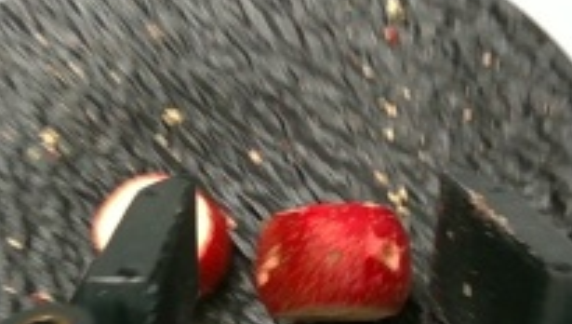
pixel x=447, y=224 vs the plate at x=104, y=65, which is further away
The plate at x=104, y=65

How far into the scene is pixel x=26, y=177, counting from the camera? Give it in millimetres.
About 170mm

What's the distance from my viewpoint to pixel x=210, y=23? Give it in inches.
About 7.4in

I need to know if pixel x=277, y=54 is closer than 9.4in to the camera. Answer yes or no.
Yes

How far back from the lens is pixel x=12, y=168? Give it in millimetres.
About 172mm

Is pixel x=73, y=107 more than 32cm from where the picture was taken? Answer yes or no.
No

